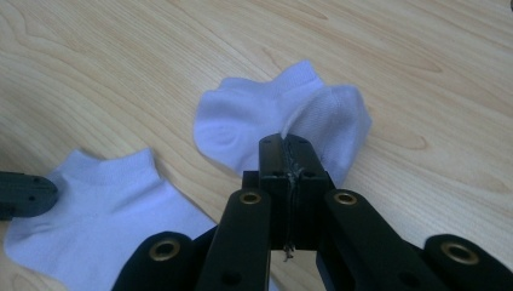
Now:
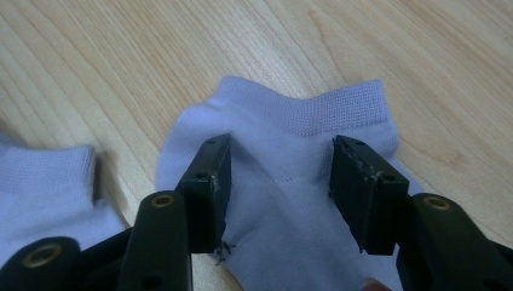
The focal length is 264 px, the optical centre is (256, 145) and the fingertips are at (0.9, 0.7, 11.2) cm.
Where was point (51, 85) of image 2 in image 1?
[116, 123]
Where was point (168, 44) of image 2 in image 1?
[182, 85]
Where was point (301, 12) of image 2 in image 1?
[258, 50]
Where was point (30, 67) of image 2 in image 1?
[101, 116]
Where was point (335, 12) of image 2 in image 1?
[278, 46]
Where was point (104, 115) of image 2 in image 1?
[152, 133]
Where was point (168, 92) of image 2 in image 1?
[188, 112]
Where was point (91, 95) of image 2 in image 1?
[142, 123]
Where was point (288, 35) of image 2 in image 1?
[252, 64]
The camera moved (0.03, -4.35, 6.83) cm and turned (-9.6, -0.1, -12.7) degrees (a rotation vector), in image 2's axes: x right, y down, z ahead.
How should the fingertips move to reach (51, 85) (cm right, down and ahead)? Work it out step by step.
Same point in image 1: (116, 123)
Lens distortion: small
With the camera's turn undone = (116, 123) rotated by (9.6, 0.1, 12.7) degrees = (125, 46)
Parallax in x = 125 - 51 = 74 px
Pixels from centre = 125 - 256 = -131 px
Depth = (focal length * move right - pixels from centre * move ahead) / parallax = (264 * 0.03 - (-131) * 6.83) / 74 = (7.92 - (-894.73)) / 74 = 902.65 / 74 = 12.2 cm
Right of the camera = (x - centre x) * depth / focal length = (51 - 256) * 12.2 / 264 = -9.5 cm
Down from the camera = (y - centre y) * depth / focal length = (85 - 145) * 12.2 / 264 = -2.8 cm
Offset = (right, down, depth) - fingertips = (-9.5, -2.8, 12.2) - (0.9, 0.7, 11.2) = (-10.4, -3.5, 1.0) cm
Would the fingertips close on that exact spot? no
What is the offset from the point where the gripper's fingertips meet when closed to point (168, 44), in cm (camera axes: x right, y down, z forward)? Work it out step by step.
Same point in image 1: (182, 85)
Lens distortion: small
With the camera's turn undone = (182, 85) rotated by (9.6, 0.1, 12.7) degrees = (199, 20)
Parallax in x = 199 - 168 = 31 px
Pixels from centre = 199 - 256 = -57 px
Depth = (focal length * move right - pixels from centre * move ahead) / parallax = (264 * 0.03 - (-57) * 6.83) / 31 = (7.92 - (-389.31)) / 31 = 397.23 / 31 = 12.8 cm
Right of the camera = (x - centre x) * depth / focal length = (168 - 256) * 12.8 / 264 = -4.3 cm
Down from the camera = (y - centre y) * depth / focal length = (44 - 145) * 12.8 / 264 = -4.9 cm
Offset = (right, down, depth) - fingertips = (-4.3, -4.9, 12.8) - (0.9, 0.7, 11.2) = (-5.2, -5.6, 1.6) cm
Would the fingertips close on that exact spot? no
